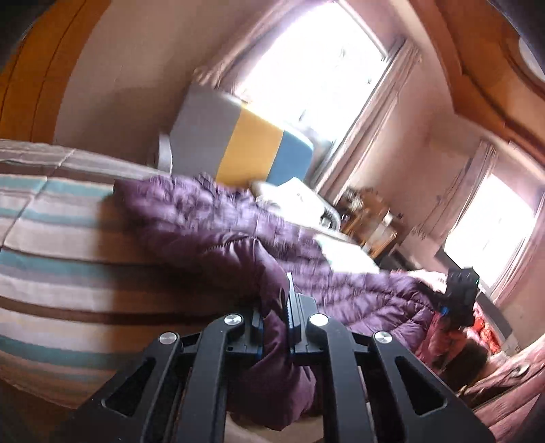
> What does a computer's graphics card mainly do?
It renders the images and video that are shown on the screen.
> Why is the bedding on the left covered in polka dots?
It isn't polka-dotted; the bedding on the left has stripes.
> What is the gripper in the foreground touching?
A puffy purple garment
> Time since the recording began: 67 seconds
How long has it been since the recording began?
67 seconds
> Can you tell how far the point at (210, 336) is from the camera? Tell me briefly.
It's 0.07m away.
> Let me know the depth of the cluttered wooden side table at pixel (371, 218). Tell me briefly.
It's 1.89m away.
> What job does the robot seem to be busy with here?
It seems to be handling a purple quilted jacket laid out on a bed.
